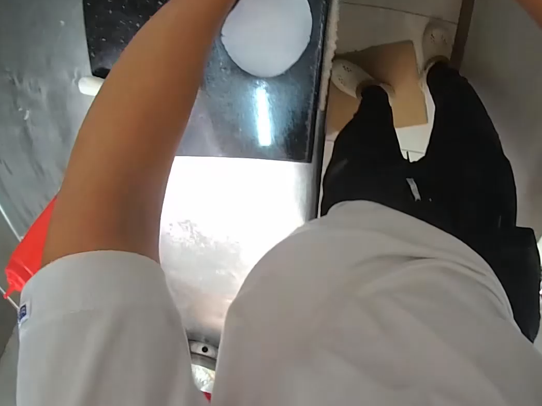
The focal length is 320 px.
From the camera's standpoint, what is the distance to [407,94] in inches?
45.69

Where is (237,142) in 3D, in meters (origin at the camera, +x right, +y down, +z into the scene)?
(-0.044, -0.079, 0.411)

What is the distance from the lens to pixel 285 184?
66.3 cm

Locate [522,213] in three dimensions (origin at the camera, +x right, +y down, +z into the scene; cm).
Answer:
(52.8, 0.3, 51.9)

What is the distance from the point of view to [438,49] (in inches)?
37.64

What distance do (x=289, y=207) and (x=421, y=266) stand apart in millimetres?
352

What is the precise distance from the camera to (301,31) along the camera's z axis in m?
0.314

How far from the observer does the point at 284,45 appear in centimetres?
32.8

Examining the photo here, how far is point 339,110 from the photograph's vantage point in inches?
54.30

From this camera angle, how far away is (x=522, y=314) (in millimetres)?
283

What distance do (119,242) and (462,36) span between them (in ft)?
4.036

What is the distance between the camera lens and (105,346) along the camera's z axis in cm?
11.3

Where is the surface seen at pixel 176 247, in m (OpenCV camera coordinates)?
(-0.188, 0.082, 0.606)

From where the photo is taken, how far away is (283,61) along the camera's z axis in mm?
341
